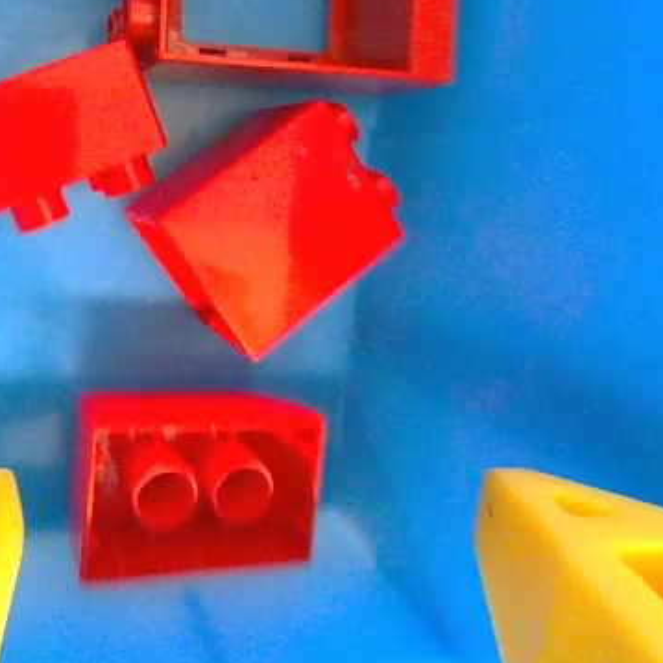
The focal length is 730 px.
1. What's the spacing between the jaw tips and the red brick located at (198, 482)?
Measured at the fingertips, my distance to the red brick located at (198, 482) is 50 mm.
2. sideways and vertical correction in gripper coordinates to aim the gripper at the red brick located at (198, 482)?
In the gripper's frame, pointing the fingers straight at the red brick located at (198, 482) calls for a shift of 9 mm to the left and 32 mm down.
